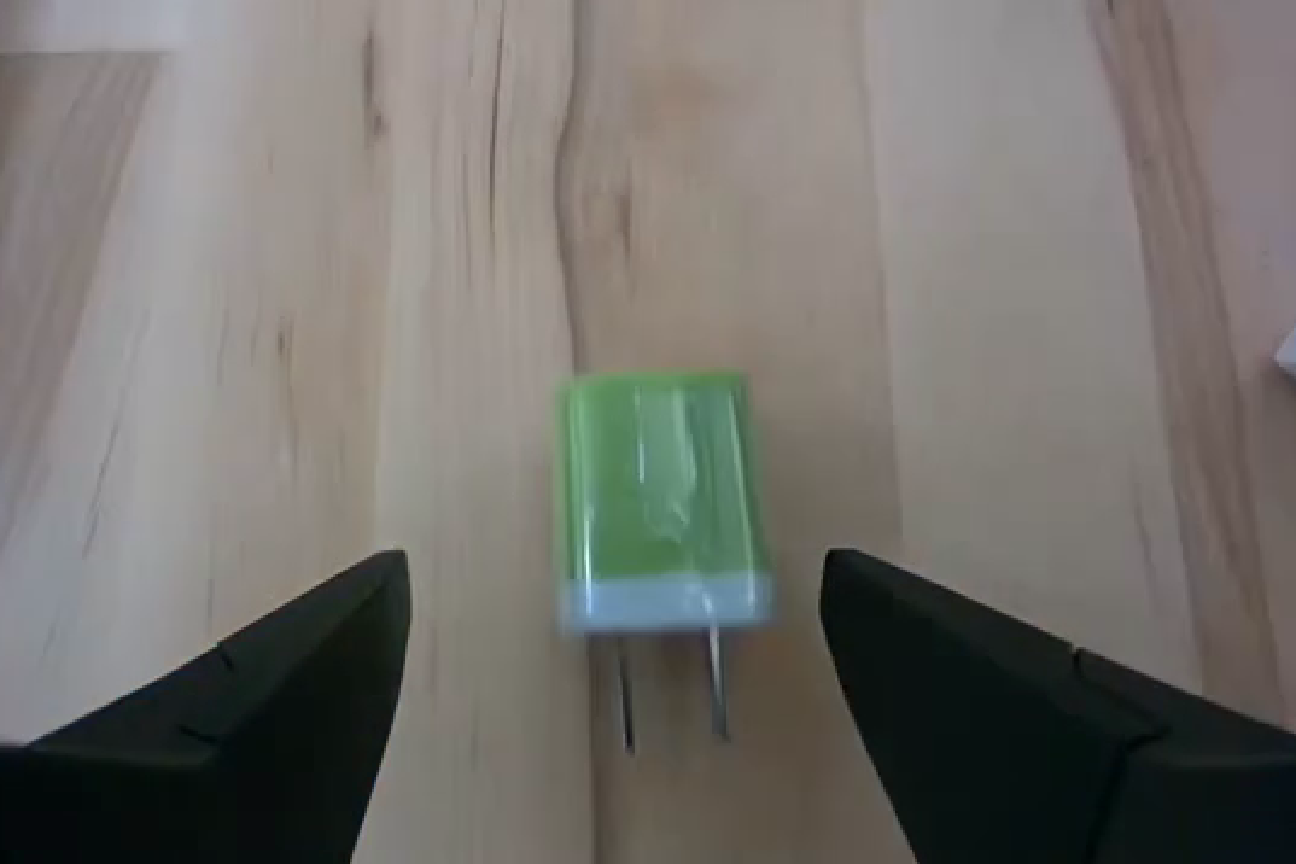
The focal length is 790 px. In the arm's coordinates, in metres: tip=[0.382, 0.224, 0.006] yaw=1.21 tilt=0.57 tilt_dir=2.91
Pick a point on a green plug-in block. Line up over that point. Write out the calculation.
Green plug-in block: at (660, 544)
Spot straight below the gripper: (625, 578)
Gap right in the image ~ 0.005 m
Gap up in the image ~ 0.004 m
Image right, in the arm's axes = (cos(yaw), sin(yaw)) = (cos(1.21), sin(1.21)) = (0.353, 0.936)
Image up, in the arm's axes = (-sin(yaw), cos(yaw)) = (-0.936, 0.353)
Move = gap right * image right + gap up * image up = 0.005 * (0.353, 0.936) + 0.004 * (-0.936, 0.353) = (-0.002, 0.006) m
New position = tip + move = (0.382, 0.224) + (-0.002, 0.006) = (0.380, 0.230) m
Length of the move = sqrt((-0.002)**2 + 0.006**2) = 0.006 m
Lined up already (within 0.02 m)? 0.006 < 0.02, so yes
